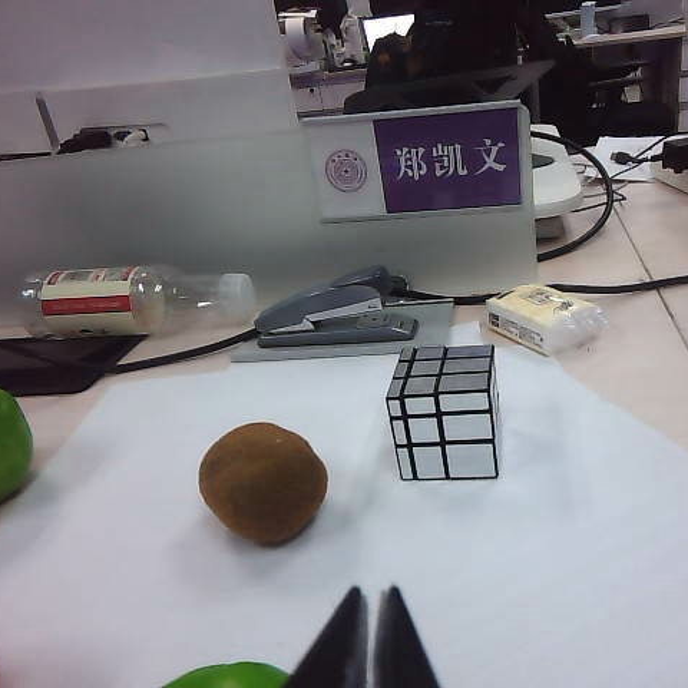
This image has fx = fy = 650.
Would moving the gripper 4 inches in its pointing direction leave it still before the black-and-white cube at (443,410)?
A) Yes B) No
A
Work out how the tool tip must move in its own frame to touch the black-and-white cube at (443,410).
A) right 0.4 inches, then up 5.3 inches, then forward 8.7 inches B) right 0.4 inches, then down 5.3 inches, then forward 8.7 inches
B
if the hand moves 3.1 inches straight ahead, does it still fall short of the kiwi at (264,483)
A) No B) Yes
B
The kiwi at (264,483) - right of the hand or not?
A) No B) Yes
A
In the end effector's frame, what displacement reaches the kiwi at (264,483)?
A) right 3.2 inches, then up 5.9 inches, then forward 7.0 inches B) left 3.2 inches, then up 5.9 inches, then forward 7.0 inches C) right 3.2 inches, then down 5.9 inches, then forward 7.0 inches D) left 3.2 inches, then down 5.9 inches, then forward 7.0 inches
D
